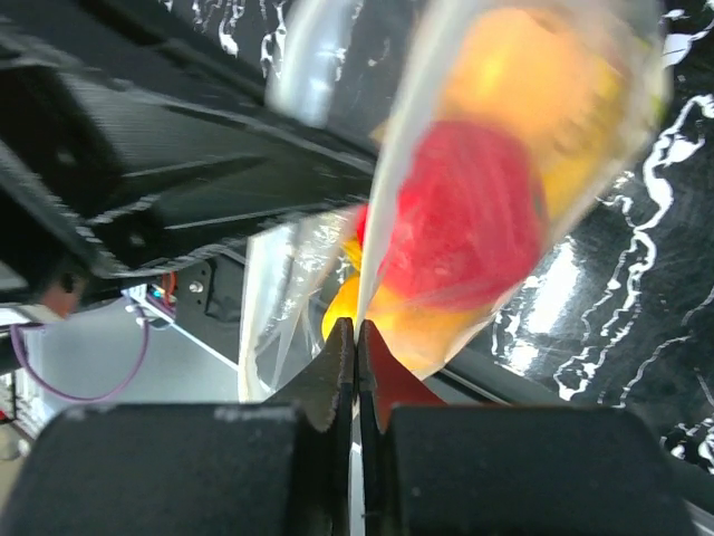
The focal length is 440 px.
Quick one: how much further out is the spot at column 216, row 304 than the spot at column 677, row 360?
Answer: 20.3 centimeters
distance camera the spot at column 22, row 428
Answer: 87.8 centimeters
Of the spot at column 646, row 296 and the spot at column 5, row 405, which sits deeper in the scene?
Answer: The spot at column 5, row 405
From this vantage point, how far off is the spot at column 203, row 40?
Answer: 10.8 centimeters
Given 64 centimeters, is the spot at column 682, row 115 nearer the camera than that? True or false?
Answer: True
